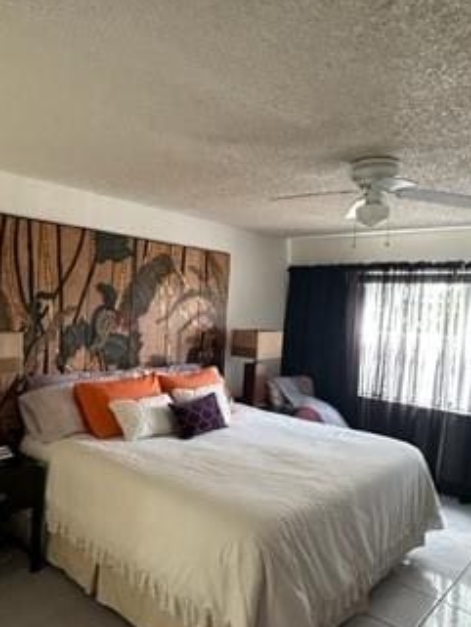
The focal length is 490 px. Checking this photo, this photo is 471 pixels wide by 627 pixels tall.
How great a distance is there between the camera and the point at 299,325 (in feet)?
17.1

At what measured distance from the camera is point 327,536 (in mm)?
2172

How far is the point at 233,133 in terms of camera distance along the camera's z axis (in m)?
2.16

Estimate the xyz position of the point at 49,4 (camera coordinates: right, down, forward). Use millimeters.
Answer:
(-482, -785, 1241)

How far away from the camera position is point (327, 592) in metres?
2.11

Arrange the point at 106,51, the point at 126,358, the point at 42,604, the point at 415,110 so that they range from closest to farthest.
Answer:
the point at 106,51, the point at 415,110, the point at 42,604, the point at 126,358

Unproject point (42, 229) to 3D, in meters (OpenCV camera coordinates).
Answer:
(-1.26, -0.53, 3.05)

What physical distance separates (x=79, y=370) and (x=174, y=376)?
0.72 m

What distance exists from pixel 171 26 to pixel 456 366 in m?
3.78

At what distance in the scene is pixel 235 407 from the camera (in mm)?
3927

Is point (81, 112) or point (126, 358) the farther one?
point (126, 358)

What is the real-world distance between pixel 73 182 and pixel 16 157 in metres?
0.53

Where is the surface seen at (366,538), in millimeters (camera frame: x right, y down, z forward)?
(615, 1094, 2407)

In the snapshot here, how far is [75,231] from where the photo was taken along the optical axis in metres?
3.24

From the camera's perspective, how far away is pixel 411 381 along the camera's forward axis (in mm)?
4523

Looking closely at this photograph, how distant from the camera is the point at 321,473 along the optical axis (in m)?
2.51

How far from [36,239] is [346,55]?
2.22 m

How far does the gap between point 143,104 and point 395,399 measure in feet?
11.9

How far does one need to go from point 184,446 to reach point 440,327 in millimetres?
2645

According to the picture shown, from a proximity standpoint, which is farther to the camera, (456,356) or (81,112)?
(456,356)

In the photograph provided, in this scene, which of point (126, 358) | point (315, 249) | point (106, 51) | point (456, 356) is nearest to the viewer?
point (106, 51)

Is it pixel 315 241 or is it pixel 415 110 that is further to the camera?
pixel 315 241

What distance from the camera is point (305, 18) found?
1.32 metres
